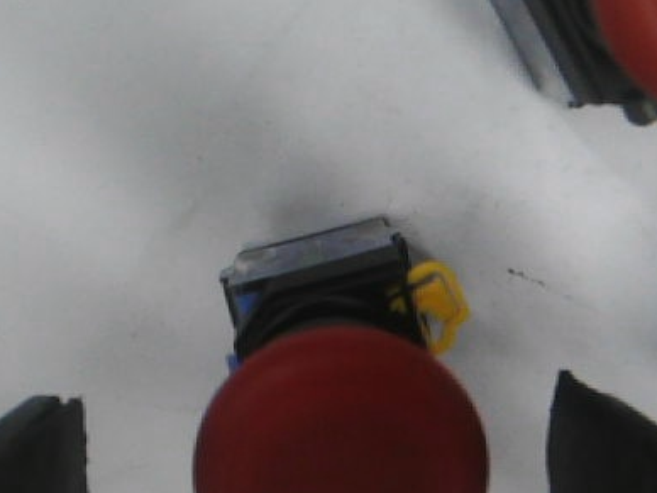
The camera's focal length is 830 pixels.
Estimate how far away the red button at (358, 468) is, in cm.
10.8
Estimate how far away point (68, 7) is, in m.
0.17
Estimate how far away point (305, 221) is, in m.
0.18
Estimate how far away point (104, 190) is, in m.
0.17
